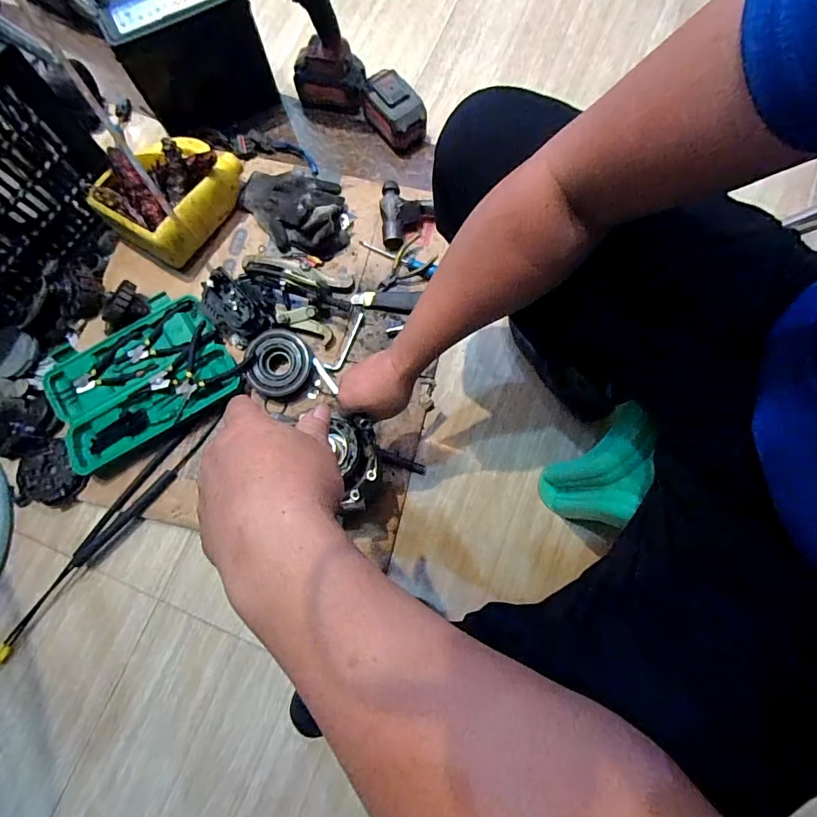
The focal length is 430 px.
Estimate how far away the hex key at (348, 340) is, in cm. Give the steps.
Edges: (364, 312), (327, 370)
Physical size ≈ 12.1 cm
Size in pixels = √((364 − 327)² + (370 − 312)²) = 69 px
Distance = focal length × physical size ÷ size in pixels = 430 × 12.1 ÷ 69 = 75.4 cm
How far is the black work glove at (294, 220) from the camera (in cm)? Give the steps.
Edges: (239, 203), (344, 203)
Physical size ≈ 19.2 cm
Size in pixels = 344 − 239 = 105 px
Distance = focal length × physical size ÷ size in pixels = 430 × 19.2 ÷ 105 = 78.6 cm
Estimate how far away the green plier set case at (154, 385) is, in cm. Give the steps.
Edges: (67, 454), (236, 362)
Physical size ≈ 32.5 cm
Size in pixels = √((236 − 67)² + (454 − 362)²) = 192 px
Distance = focal length × physical size ÷ size in pixels = 430 × 32.5 ÷ 192 = 72.8 cm
